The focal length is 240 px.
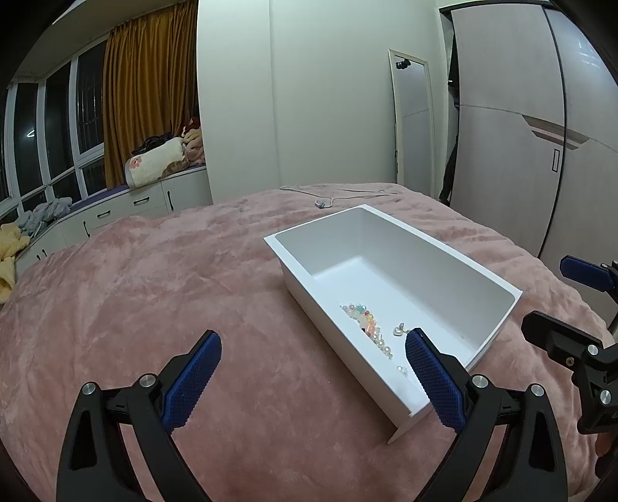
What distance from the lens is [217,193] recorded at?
1166 millimetres

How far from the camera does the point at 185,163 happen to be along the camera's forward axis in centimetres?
128.6

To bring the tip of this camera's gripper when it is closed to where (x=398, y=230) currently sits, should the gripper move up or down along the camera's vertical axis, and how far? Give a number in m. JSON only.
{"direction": "up", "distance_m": 0.086}

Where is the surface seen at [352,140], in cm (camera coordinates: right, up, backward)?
(25.8, 77.6, -130.5)

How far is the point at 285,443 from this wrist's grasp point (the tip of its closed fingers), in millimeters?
143

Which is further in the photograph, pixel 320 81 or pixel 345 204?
pixel 320 81

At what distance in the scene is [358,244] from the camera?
0.419 meters

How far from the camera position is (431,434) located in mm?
168

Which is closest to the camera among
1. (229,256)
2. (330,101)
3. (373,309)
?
(373,309)

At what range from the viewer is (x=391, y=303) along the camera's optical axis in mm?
333

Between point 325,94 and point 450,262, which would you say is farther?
point 325,94

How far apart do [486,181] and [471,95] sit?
26.62 inches

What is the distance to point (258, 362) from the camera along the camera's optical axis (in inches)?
10.06

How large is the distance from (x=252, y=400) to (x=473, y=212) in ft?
6.183

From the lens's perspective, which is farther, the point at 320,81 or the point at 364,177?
the point at 364,177

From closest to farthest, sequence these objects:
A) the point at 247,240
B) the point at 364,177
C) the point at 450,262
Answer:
the point at 450,262
the point at 247,240
the point at 364,177

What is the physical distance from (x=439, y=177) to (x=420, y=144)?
14.14 inches

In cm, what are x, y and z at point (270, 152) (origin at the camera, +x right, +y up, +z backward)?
(-21.7, 60.9, -115.7)

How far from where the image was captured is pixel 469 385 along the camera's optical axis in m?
0.062

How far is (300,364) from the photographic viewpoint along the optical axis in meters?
0.256

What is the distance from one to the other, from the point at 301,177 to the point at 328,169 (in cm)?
18.0

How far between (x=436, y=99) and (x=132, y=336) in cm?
211.0

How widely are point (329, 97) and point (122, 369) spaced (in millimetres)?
1468

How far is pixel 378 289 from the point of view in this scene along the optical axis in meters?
0.363

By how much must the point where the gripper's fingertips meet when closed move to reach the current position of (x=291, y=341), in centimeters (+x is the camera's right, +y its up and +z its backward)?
(-2.5, -6.0, -15.4)

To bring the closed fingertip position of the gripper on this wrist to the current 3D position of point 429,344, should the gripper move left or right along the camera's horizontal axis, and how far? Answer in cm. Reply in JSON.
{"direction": "right", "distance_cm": 5.2}

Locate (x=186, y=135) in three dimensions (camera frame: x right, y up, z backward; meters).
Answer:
(-0.848, 0.893, -1.274)
